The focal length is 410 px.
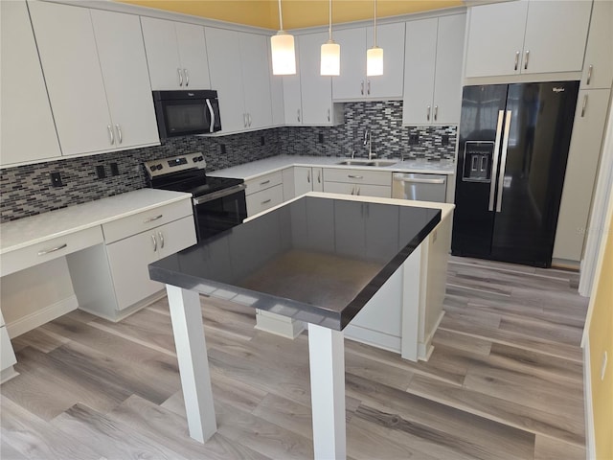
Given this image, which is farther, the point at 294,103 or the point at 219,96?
the point at 294,103

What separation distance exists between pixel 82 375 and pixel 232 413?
1083mm

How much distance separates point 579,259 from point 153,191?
149 inches

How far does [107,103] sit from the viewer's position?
304 centimetres

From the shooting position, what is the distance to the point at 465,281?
138 inches

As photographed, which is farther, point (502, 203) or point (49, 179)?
point (502, 203)

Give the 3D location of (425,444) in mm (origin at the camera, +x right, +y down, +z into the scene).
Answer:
(565, 1014, 1923)

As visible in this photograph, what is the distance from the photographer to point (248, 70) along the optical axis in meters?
4.30

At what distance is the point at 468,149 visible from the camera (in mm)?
3635

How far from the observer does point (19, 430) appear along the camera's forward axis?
214 centimetres

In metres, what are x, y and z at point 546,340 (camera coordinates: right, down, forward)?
(1.57, 0.72, 2.66)

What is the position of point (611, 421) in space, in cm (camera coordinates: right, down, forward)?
(107, 67, 142)

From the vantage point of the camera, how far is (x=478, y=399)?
219 cm

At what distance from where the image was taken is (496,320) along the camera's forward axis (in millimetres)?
2912

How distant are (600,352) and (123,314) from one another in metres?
3.10

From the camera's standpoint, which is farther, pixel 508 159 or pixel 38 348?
pixel 508 159

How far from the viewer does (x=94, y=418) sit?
7.20 ft

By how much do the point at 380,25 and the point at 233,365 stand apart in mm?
3546

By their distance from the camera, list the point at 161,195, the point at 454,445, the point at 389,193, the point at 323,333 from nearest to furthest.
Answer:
1. the point at 323,333
2. the point at 454,445
3. the point at 161,195
4. the point at 389,193

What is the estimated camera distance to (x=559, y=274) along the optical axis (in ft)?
11.7

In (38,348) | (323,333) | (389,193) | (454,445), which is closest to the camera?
(323,333)

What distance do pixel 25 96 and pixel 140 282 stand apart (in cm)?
147

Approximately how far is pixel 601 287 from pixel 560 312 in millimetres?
833
